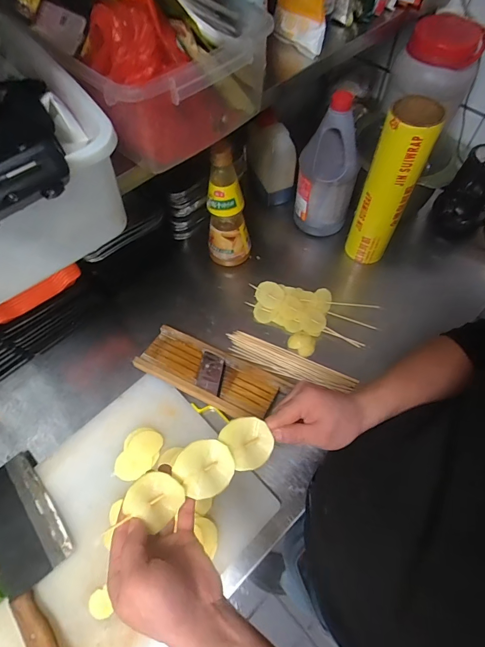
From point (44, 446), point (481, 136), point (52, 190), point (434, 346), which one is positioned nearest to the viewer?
point (52, 190)

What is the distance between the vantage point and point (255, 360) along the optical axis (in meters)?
0.718

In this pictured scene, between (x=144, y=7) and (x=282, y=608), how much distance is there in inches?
58.43

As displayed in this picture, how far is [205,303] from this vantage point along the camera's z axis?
0.845 metres

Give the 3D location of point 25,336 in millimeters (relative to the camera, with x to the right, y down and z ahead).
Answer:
(-400, 24, 681)

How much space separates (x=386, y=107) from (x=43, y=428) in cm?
99.2

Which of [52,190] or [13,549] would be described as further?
[13,549]

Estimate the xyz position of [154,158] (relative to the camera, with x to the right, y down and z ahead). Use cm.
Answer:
(-12.1, -22.8, 51.0)

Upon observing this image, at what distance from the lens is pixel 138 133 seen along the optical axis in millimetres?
478

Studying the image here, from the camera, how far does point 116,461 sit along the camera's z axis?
61.6cm

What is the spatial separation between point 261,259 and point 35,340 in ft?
1.659

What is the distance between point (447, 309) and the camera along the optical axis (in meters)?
0.842

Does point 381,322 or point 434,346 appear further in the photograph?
point 381,322

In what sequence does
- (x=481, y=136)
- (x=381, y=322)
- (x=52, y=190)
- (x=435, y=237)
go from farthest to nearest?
1. (x=481, y=136)
2. (x=435, y=237)
3. (x=381, y=322)
4. (x=52, y=190)

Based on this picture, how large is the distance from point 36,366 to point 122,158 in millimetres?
434

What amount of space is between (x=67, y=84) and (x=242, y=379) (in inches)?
19.41

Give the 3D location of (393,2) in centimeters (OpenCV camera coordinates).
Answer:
(32.4, -69.0, 79.3)

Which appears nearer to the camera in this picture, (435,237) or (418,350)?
(418,350)

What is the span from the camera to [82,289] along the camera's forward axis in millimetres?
704

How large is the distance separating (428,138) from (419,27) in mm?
426

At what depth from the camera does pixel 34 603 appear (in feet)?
1.701

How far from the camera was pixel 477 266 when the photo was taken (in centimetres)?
84.6

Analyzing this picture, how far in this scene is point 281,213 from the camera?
0.954m
